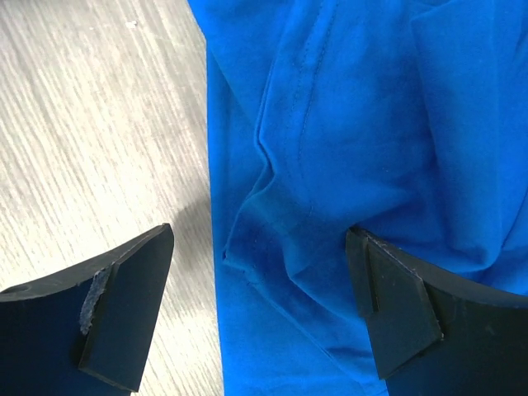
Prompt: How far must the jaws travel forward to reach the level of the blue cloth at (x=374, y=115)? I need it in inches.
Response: 1.3 inches.

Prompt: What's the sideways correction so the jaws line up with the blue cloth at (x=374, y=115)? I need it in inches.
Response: Right: 1.9 inches.

